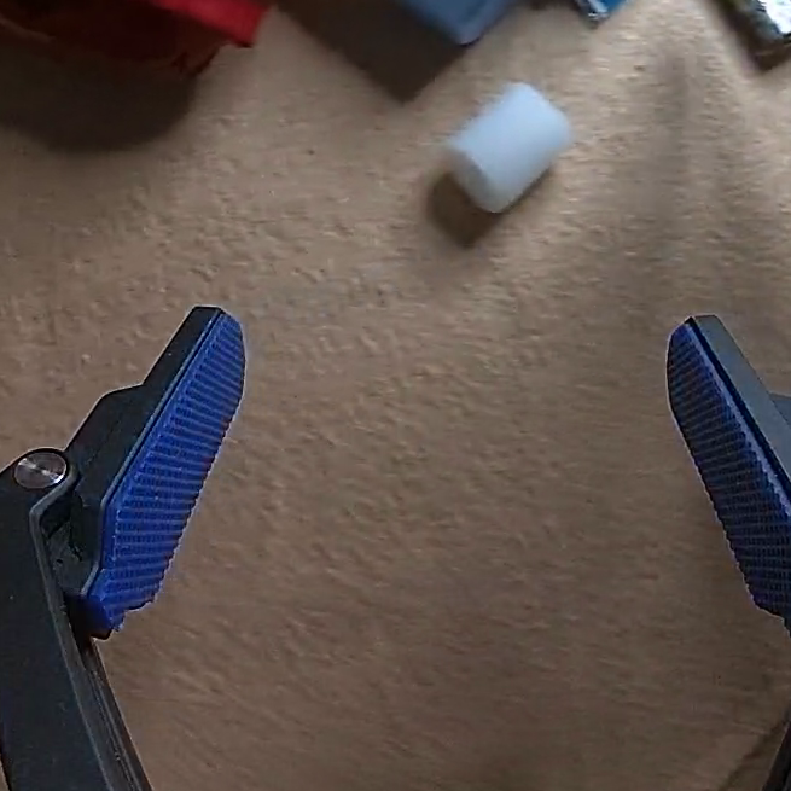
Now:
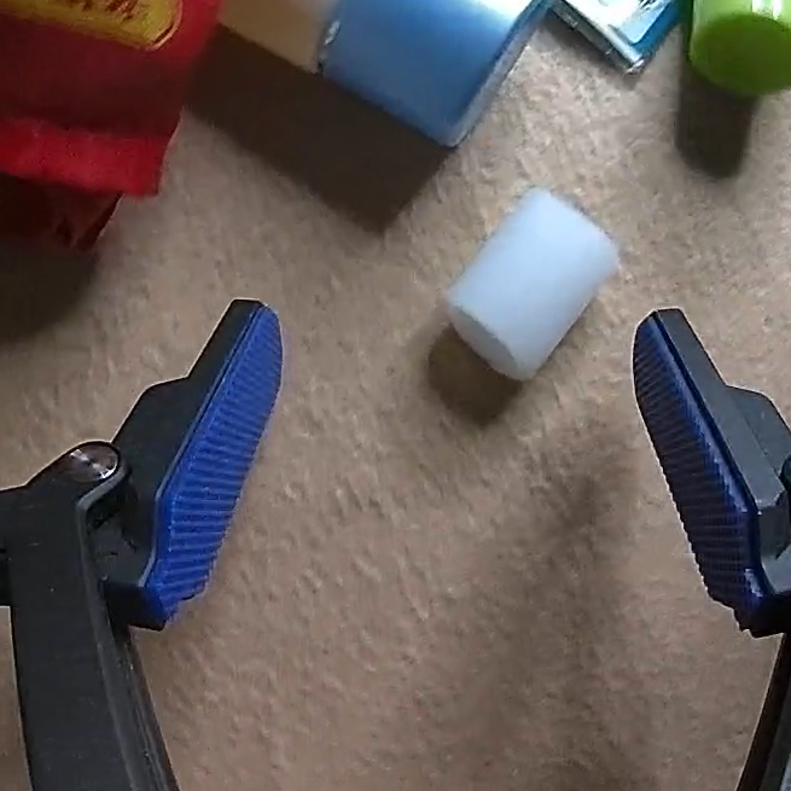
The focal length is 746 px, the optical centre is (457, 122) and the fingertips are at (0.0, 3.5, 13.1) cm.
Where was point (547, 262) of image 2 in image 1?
[521, 138]
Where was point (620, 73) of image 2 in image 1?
[588, 19]
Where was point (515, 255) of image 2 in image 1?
[499, 130]
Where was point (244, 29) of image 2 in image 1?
out of view
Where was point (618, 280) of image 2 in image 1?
[573, 160]
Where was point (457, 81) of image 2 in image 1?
[473, 2]
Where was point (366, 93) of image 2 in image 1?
[406, 1]
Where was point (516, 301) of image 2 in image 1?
[496, 161]
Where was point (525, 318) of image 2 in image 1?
[502, 173]
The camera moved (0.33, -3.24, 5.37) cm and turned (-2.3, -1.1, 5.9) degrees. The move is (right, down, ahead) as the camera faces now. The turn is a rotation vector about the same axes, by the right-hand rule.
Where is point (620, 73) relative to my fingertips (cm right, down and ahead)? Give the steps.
Same point in image 1: (588, 19)
Lens distortion: small
Without the rotation = (588, 19) rotated by (2.3, 1.1, -5.9) degrees = (591, -26)
Parallax in y = -26 − 73 = -99 px
Pixels from centre = -26 − 122 = -148 px
Depth = (focal length × move down − pixels from centre × move ahead) ÷ parallax = (746 × (-3.24) − (-148) × 5.37) ÷ (-99) = (-2417.04 − (-794.76)) ÷ (-99) = -1622.28 ÷ (-99) = 16.4 cm
Right of the camera = (x − centre x) × depth ÷ focal length = (620 − 457) × 16.4 ÷ 746 = 3.6 cm
Down from the camera = (y − centre y) × depth ÷ focal length = (73 − 122) × 16.4 ÷ 746 = -1.1 cm
From the fingertips = (right, down, depth) − fingertips = (3.6, -1.1, 16.4) − (0.0, 3.5, 13.1) = (3.6, -4.6, 3.3) cm
Between the fingers? no
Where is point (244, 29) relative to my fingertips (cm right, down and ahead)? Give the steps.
Same point in image 1: out of view, so can't triangulate
Depth ≈ 13.7 cm
Right of the camera = (x − centre x) × depth ÷ focal length = (244 − 457) × 13.7 ÷ 746 = -3.9 cm
Down from the camera = (y − centre y) × depth ÷ focal length = (29 − 122) × 13.7 ÷ 746 = -1.7 cm
From the fingertips = (right, down, depth) − fingertips = (-3.9, -1.7, 13.7) − (0.0, 3.5, 13.1) = (-3.9, -5.2, 0.6) cm
Between the fingers? no
